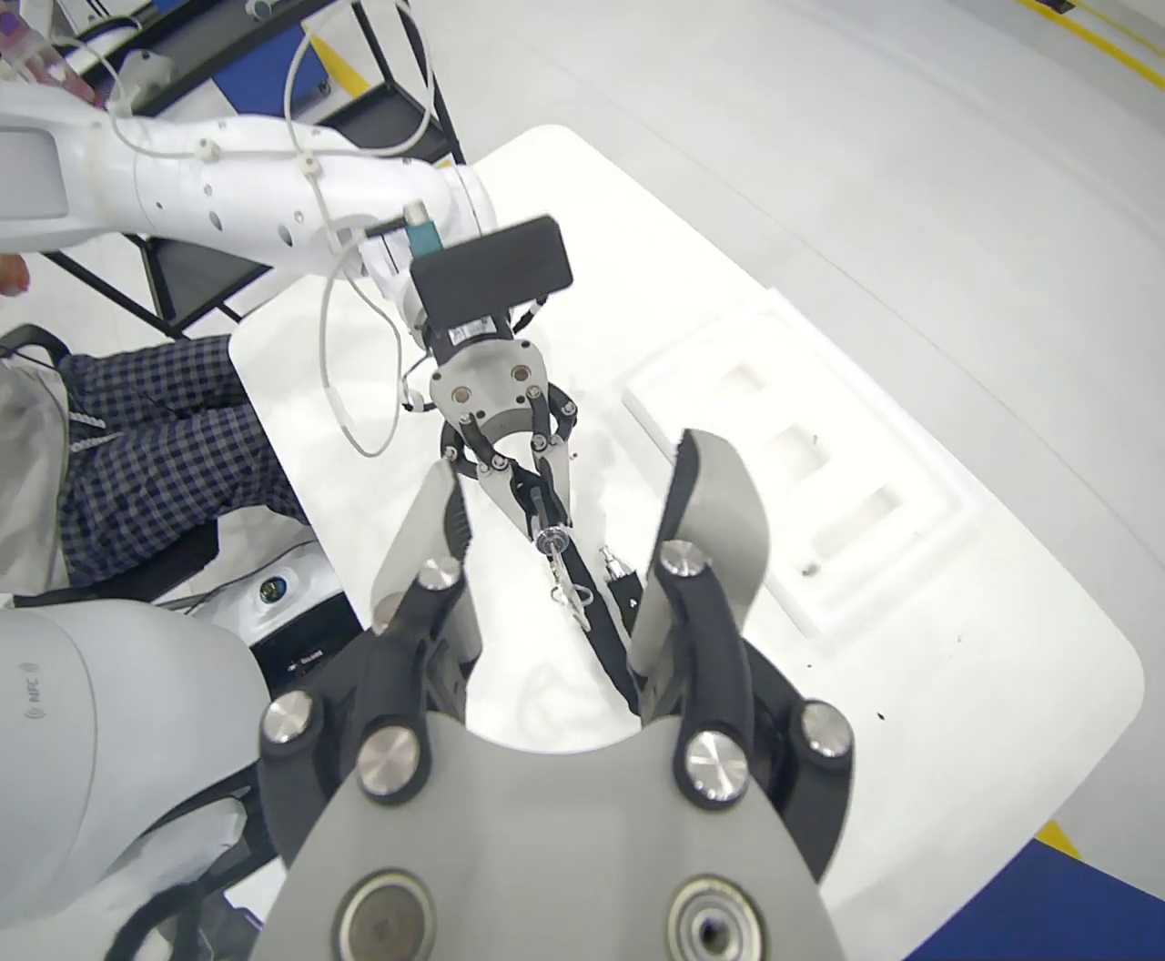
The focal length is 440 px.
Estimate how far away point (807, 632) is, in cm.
39.2
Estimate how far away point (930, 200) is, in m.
1.28
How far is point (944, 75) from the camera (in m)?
1.44
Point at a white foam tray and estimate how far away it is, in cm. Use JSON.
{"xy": [867, 501], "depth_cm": 40.3}
